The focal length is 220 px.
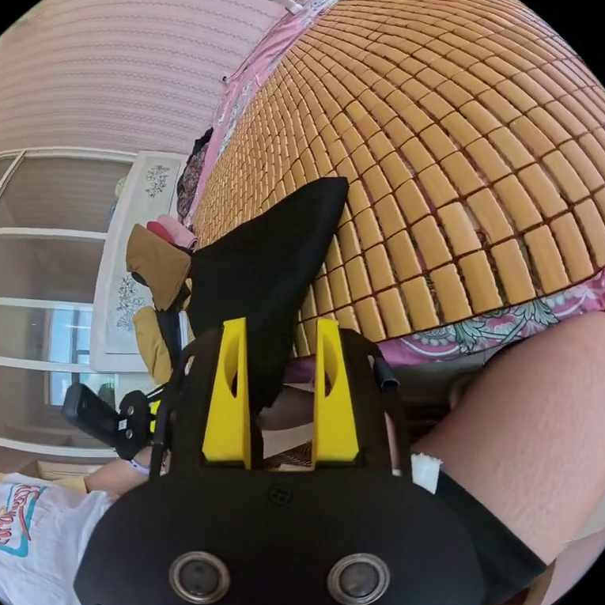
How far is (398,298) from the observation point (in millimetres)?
164

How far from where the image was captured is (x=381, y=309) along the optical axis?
174 millimetres

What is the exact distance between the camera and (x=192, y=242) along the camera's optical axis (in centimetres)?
78.7

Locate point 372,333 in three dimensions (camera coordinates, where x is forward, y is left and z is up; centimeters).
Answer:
(17.9, -5.9, -2.5)

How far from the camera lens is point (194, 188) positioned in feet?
3.662

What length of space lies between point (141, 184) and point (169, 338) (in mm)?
1403

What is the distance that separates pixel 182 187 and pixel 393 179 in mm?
1575

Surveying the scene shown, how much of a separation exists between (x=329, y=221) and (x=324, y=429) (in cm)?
18.5

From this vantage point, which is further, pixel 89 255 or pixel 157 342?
pixel 89 255

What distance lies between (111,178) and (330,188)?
2272 millimetres

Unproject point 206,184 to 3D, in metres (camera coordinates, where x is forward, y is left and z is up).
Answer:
(0.893, 0.434, 0.555)

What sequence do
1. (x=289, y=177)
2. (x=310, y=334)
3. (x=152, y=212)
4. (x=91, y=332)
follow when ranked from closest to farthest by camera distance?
(x=310, y=334) → (x=289, y=177) → (x=91, y=332) → (x=152, y=212)

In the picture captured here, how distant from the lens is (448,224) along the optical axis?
134 mm

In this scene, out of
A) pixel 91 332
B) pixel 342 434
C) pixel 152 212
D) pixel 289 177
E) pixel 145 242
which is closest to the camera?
pixel 342 434

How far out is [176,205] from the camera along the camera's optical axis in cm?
132.8

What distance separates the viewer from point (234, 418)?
0.207 feet

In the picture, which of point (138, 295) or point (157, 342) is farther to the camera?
point (138, 295)

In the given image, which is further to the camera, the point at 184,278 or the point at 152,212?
the point at 152,212

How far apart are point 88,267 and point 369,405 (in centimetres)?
189.4

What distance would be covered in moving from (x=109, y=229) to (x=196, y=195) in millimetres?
747

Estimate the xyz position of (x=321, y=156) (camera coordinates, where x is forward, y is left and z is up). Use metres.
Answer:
(0.251, -0.027, 0.186)

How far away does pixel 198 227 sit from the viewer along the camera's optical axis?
0.886 meters

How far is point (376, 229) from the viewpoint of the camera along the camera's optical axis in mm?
183
